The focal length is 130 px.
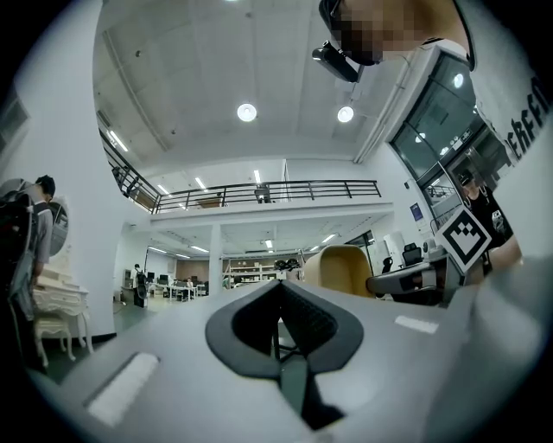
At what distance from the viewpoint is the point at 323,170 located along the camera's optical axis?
417.4 centimetres

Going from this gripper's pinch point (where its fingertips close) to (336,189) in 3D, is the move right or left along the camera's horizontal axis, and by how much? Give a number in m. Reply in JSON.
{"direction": "right", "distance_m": 1.798}

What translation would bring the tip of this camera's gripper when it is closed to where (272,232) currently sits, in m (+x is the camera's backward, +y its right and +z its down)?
(-4.418, -0.209, 0.442)

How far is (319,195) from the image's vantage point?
364.4 cm

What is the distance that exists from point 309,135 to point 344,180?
224.1 centimetres

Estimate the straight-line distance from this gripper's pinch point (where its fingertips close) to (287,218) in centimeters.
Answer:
299.7

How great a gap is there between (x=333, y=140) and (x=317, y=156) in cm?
125.3

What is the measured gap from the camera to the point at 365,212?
3253mm

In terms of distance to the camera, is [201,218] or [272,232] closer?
[201,218]

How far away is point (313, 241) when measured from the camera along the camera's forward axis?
6102 millimetres

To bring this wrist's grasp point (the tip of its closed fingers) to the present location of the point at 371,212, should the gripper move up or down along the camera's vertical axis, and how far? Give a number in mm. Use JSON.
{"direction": "up", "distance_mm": 216}

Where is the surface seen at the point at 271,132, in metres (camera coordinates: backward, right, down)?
(-4.304, -0.244, -3.138)

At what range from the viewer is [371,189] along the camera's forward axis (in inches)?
150.82

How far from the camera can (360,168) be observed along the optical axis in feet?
14.315

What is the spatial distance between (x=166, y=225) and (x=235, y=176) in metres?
3.852

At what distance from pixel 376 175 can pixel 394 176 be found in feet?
2.727

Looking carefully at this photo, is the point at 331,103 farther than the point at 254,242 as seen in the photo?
No

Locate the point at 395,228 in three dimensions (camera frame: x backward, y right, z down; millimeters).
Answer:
(-3300, 3680, 339)

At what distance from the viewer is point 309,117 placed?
379.4cm

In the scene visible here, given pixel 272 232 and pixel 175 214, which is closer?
pixel 175 214

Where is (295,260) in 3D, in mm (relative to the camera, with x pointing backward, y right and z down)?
(-2972, 413, 1007)

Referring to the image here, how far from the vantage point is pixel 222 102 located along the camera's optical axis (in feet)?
10.277

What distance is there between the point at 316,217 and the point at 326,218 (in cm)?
29.7

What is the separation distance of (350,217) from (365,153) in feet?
8.750

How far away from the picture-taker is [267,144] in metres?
4.202
